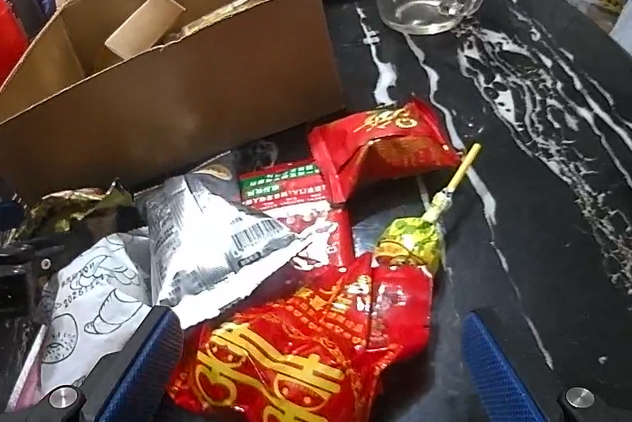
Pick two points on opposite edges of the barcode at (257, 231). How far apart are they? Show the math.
Real span ≈ 2.0 cm
Edge pixels: (234, 246), (276, 220)
Span in the image = √((276 - 234)² + (246 - 220)²) = 49 px
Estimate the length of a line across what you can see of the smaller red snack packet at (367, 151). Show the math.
Real span ≈ 6.5 cm
Edge pixels: (320, 167), (441, 128)
Span in the image = √((441 - 320)² + (167 - 128)²) = 127 px
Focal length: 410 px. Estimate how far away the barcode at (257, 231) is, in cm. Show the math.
Depth = focal length × real span / span in the image = 410 × 2.0 / 49 = 16.7 cm
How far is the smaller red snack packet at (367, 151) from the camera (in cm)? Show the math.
Depth = focal length × real span / span in the image = 410 × 6.5 / 127 = 21.0 cm
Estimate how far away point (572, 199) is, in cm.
18.3
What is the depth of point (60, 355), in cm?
13.4
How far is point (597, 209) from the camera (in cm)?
17.6
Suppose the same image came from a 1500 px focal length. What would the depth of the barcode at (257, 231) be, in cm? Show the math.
Depth = focal length × real span / span in the image = 1500 × 2.0 / 49 = 61.2 cm
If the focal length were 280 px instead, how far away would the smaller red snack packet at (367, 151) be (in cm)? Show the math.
Depth = focal length × real span / span in the image = 280 × 6.5 / 127 = 14.3 cm
